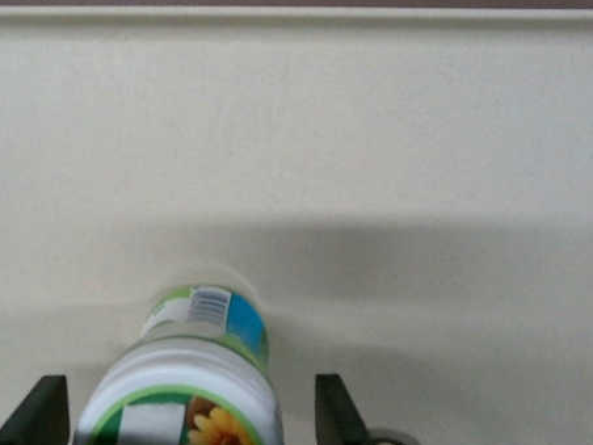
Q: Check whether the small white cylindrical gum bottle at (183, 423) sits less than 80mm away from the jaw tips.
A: yep
